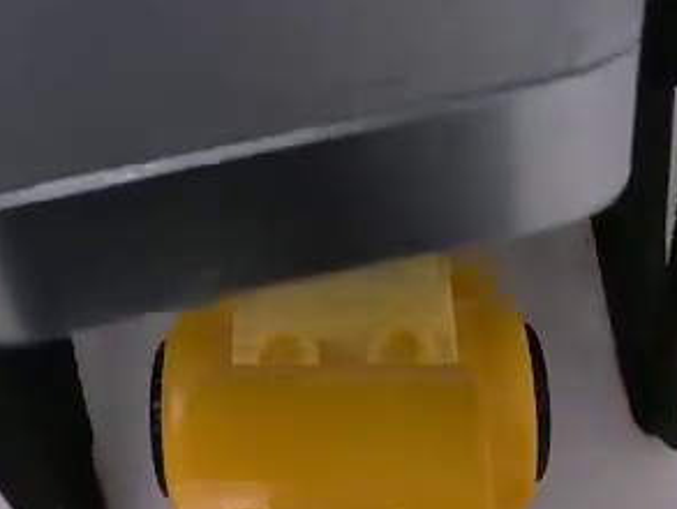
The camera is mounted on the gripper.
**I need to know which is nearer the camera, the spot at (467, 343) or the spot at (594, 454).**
spot at (467, 343)

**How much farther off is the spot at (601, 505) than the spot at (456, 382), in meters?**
0.056

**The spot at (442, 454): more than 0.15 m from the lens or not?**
no

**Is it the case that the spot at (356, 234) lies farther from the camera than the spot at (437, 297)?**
no

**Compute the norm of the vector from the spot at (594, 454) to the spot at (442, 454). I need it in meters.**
0.078

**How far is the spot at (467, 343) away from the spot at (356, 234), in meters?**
0.040

